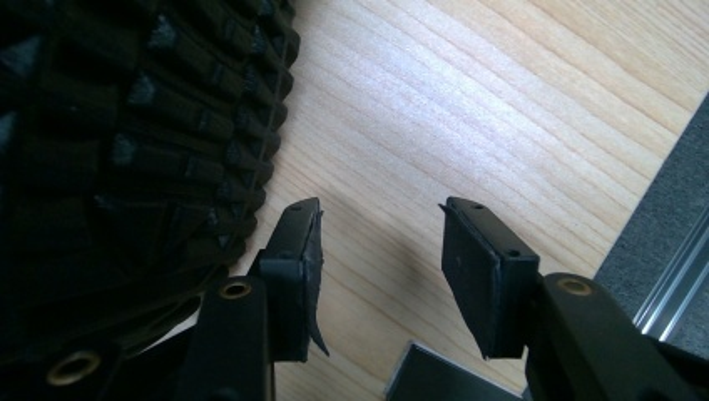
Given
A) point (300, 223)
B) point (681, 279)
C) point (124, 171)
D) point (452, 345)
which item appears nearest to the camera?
point (124, 171)

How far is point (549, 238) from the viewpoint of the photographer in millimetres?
126

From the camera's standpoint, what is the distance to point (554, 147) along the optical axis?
0.128 metres

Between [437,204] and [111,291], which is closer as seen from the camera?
[111,291]

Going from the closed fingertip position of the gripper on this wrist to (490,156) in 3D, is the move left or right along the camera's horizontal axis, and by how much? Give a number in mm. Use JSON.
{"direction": "right", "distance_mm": 39}

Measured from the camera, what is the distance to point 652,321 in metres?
0.778

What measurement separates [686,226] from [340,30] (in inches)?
39.06

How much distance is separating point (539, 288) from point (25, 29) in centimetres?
8.5

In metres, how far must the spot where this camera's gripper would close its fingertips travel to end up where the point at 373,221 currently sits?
0.011

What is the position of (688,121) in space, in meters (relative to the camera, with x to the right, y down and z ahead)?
(0.122, -0.029, 0.132)

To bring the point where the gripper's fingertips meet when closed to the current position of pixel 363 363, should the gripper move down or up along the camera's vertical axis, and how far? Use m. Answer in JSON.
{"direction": "down", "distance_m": 0.047}

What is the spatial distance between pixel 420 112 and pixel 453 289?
6.3cm

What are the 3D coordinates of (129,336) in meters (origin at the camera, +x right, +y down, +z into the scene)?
(-0.049, 0.030, 0.078)

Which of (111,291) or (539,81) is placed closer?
(111,291)

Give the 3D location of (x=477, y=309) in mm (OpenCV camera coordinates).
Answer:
(26, 24, 78)

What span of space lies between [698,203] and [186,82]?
1067 millimetres

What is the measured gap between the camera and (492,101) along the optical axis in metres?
0.128

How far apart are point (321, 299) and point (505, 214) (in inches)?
2.73

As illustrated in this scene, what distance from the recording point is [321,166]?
0.403 ft

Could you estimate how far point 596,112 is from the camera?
13.0cm

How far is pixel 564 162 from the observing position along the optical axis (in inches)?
5.04

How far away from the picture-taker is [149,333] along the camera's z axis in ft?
0.257

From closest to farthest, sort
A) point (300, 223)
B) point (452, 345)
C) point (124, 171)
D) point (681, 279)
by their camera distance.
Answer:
point (124, 171)
point (300, 223)
point (452, 345)
point (681, 279)

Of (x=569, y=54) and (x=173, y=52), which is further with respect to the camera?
(x=569, y=54)

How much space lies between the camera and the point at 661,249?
0.782m

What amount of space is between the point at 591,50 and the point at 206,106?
134 mm

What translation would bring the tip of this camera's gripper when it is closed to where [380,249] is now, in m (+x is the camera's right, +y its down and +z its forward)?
(0.000, 0.010, 0.010)
